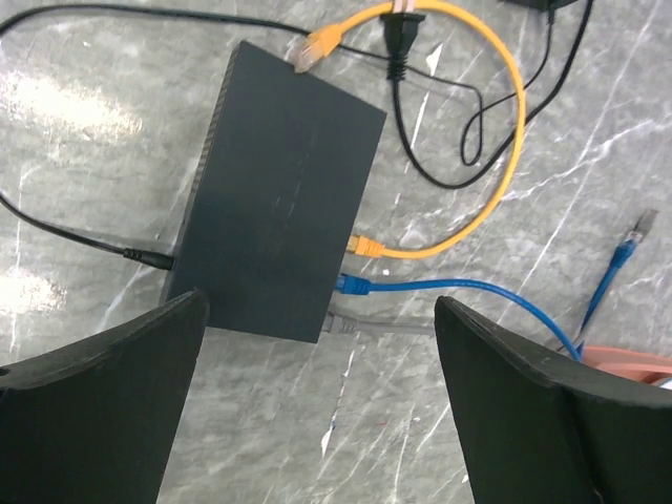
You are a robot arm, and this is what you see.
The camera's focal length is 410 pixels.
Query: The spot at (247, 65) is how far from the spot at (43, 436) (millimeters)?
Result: Approximately 202 mm.
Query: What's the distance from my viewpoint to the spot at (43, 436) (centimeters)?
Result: Close to 6.8 cm.
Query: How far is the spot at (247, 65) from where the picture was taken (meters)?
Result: Roughly 0.220 m from the viewpoint.
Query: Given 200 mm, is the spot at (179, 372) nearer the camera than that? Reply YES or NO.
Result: YES
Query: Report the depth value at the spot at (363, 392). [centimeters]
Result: Approximately 32.9 cm.
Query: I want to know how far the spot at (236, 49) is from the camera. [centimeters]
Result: About 22.0 cm from the camera.
